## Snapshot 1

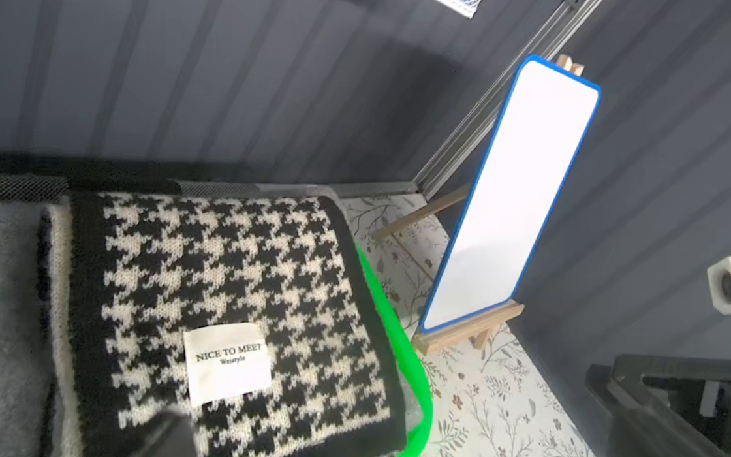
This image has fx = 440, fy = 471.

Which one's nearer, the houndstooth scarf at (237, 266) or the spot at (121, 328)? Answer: The spot at (121, 328)
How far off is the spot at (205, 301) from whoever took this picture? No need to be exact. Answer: 29 centimeters
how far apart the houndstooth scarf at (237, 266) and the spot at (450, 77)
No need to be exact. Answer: 49 centimeters
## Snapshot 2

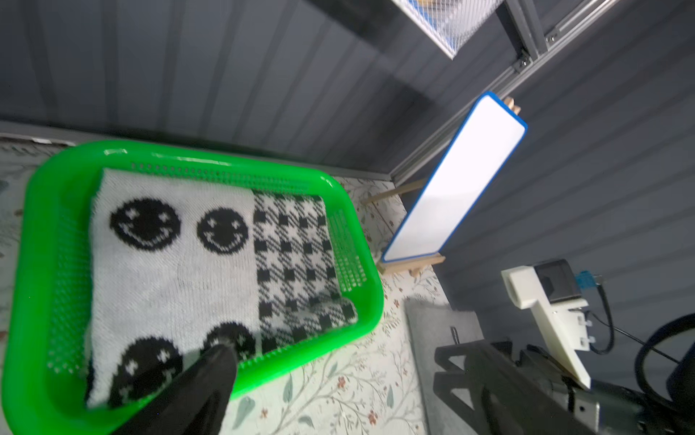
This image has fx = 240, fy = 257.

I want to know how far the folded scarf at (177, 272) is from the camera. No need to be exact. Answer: 28 centimeters
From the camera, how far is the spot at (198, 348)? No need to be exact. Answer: 26 centimeters
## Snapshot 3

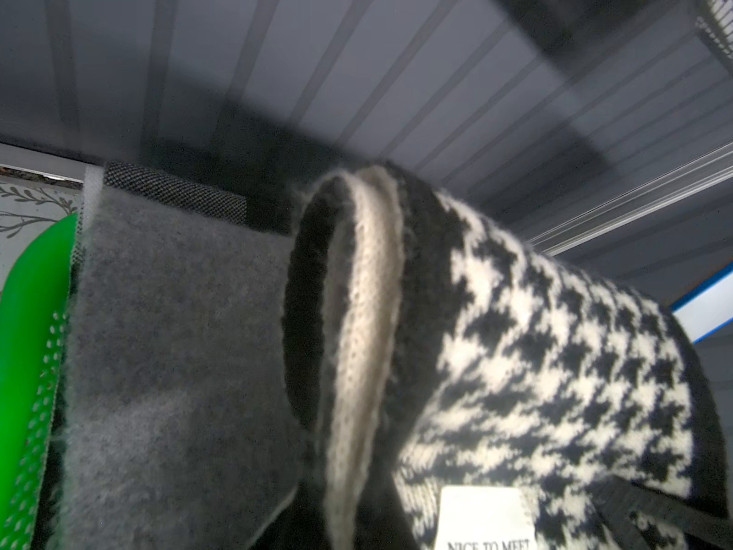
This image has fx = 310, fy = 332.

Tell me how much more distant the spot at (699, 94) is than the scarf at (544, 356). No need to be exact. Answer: 27 centimeters
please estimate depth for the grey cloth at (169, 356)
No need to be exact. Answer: 14 centimeters
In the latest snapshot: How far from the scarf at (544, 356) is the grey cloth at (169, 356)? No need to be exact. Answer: 16 centimeters
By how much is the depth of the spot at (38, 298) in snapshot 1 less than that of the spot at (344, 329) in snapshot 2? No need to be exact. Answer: 6 centimeters
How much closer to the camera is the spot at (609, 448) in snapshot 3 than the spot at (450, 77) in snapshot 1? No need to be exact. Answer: 51 centimeters
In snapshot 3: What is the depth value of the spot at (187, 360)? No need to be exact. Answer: 15 centimeters
